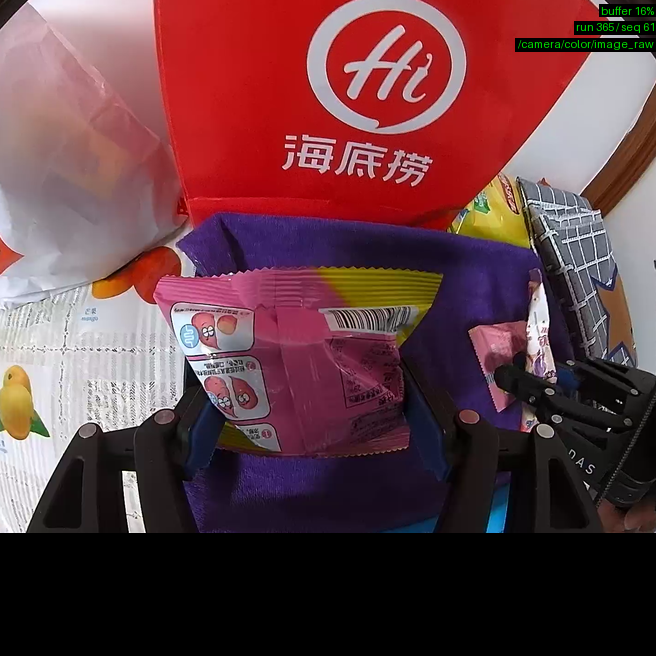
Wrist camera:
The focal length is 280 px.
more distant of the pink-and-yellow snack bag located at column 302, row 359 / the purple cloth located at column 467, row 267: purple cloth
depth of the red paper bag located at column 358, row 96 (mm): 129
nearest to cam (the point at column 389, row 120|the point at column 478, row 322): point at column 389, row 120
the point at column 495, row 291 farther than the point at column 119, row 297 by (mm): 76
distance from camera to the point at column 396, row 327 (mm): 98
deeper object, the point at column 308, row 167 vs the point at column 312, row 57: point at column 308, row 167
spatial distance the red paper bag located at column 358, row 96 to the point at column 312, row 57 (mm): 33
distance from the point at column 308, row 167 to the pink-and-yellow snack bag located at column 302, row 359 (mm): 125
